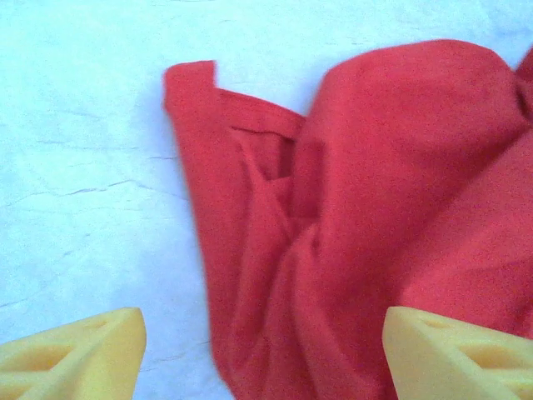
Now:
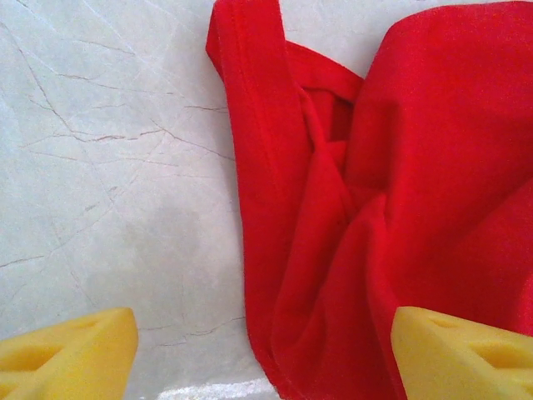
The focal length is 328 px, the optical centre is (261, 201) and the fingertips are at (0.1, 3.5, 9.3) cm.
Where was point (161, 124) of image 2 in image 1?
[127, 175]
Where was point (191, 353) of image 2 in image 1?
[163, 377]
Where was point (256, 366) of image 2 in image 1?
[223, 385]
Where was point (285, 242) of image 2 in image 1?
[235, 272]
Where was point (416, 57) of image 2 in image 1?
[346, 98]
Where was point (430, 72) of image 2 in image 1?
[359, 110]
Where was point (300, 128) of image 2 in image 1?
[239, 173]
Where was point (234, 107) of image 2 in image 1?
[185, 158]
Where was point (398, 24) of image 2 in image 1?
[330, 70]
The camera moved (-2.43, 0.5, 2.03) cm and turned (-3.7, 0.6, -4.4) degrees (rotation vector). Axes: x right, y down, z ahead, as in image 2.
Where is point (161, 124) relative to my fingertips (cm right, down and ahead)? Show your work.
Match in image 1: (127, 175)
Lens distortion: small
Without the rotation = (127, 175) rotated by (3.7, -0.6, 4.4) degrees = (125, 143)
Disparity in x = 125 - 161 = -36 px
Pixels from centre = 125 - 261 = -136 px
Depth = (focal length · move right - pixels from centre · move ahead) / disparity = (328 · (-2.43) - (-136) · 2.03) / (-36) = (-797.04 - (-276.08)) / (-36) = -520.96 / (-36) = 14.5 cm
Right of the camera = (x - centre x) · depth / focal length = (161 - 261) · 14.5 / 328 = -4.4 cm
Down from the camera = (y - centre y) · depth / focal length = (124 - 201) · 14.5 / 328 = -3.4 cm
Offset = (right, down, depth) - fingertips = (-4.4, -3.4, 14.5) - (0.1, 3.5, 9.3) = (-4.5, -6.9, 5.2) cm
Between the fingers? no
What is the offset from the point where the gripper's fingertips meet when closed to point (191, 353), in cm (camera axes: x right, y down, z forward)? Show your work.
Match in image 1: (163, 377)
Lens distortion: small
Without the rotation = (163, 377) rotated by (3.7, -0.6, 4.4) degrees = (150, 343)
Disparity in x = 150 - 191 = -41 px
Pixels from centre = 150 - 261 = -111 px
Depth = (focal length · move right - pixels from centre · move ahead) / disparity = (328 · (-2.43) - (-111) · 2.03) / (-41) = (-797.04 - (-225.33)) / (-41) = -571.71 / (-41) = 13.9 cm
Right of the camera = (x - centre x) · depth / focal length = (191 - 261) · 13.9 / 328 = -3.0 cm
Down from the camera = (y - centre y) · depth / focal length = (353 - 201) · 13.9 / 328 = 6.4 cm
Offset = (right, down, depth) - fingertips = (-3.0, 6.4, 13.9) - (0.1, 3.5, 9.3) = (-3.1, 2.9, 4.6) cm
Between the fingers? no
